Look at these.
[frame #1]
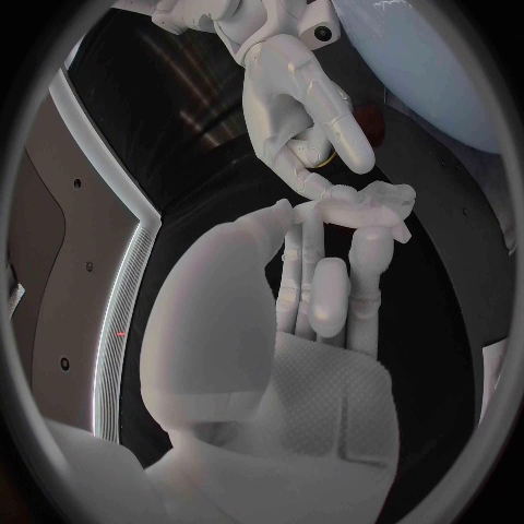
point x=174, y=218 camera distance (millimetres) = 1186
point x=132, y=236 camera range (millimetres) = 1000
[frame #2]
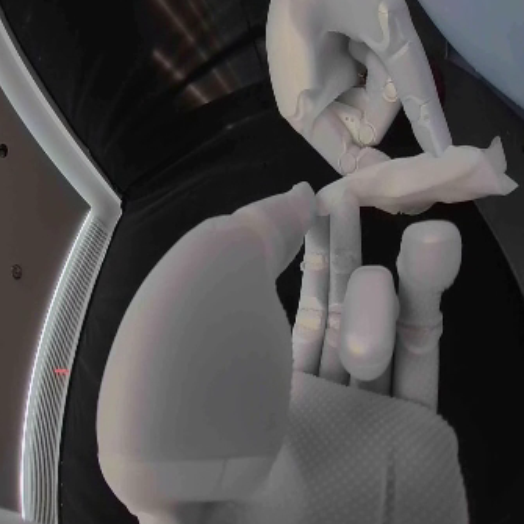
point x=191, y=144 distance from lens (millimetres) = 1162
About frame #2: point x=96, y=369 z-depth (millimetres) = 817
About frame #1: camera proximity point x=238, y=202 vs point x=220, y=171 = point x=238, y=202
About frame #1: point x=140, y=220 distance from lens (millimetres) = 1064
